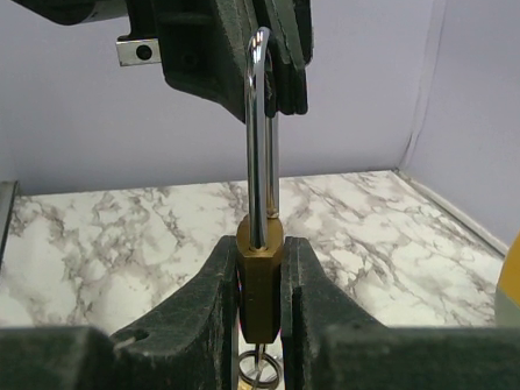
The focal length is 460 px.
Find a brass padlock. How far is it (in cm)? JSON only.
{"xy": [262, 231], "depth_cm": 11.8}
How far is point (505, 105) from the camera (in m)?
0.746
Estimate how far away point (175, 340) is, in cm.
6.8
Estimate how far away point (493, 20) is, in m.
0.756
